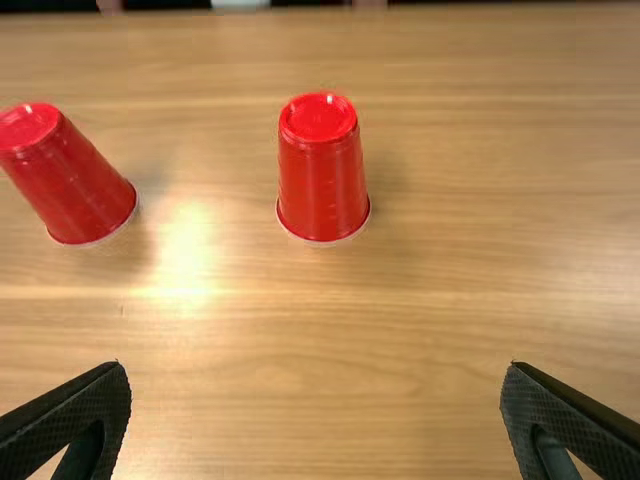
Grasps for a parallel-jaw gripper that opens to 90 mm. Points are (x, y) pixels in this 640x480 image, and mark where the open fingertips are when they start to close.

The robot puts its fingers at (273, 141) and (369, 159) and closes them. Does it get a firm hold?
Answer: Yes

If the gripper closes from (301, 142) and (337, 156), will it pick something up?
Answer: No

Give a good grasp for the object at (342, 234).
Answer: [[266, 156], [373, 151]]

